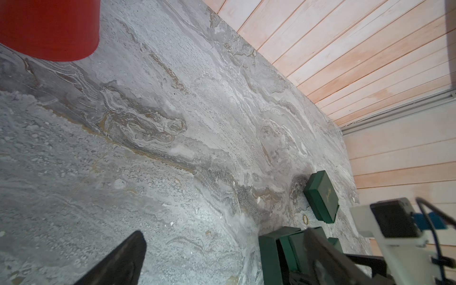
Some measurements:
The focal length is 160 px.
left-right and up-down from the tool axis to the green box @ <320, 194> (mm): 217 to the right, then 164 down
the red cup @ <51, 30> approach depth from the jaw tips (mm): 102
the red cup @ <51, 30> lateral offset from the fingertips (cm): 15 to the left
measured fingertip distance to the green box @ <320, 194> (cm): 34
